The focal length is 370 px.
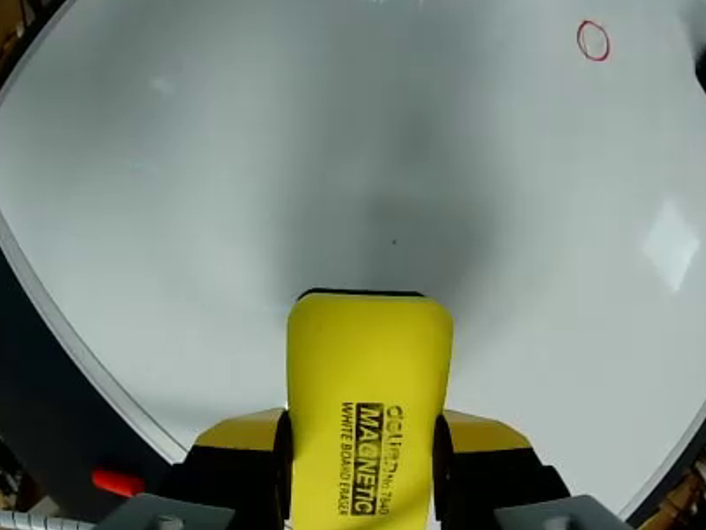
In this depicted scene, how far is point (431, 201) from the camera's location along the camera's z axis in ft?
0.545

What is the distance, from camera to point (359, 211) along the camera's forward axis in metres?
0.167

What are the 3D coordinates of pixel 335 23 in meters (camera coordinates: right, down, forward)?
(-0.010, -0.126, 0.163)

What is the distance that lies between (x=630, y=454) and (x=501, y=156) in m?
0.216

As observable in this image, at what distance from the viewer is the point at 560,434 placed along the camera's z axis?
0.171m

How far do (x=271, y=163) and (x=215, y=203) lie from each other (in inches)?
1.31

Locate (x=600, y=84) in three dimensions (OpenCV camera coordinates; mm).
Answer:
(146, -106, 162)

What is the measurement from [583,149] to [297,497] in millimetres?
206

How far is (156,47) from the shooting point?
16.4 cm

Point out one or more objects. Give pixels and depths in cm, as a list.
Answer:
- yellow eraser [368,431]: 9.2 cm

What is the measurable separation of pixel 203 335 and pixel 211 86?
127 mm

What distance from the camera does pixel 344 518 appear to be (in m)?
0.094

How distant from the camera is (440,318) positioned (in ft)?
0.323

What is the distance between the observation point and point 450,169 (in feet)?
0.543

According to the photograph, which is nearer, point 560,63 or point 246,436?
point 246,436

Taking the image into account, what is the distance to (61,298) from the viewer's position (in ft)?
0.559

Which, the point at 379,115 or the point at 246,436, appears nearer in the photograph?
the point at 246,436
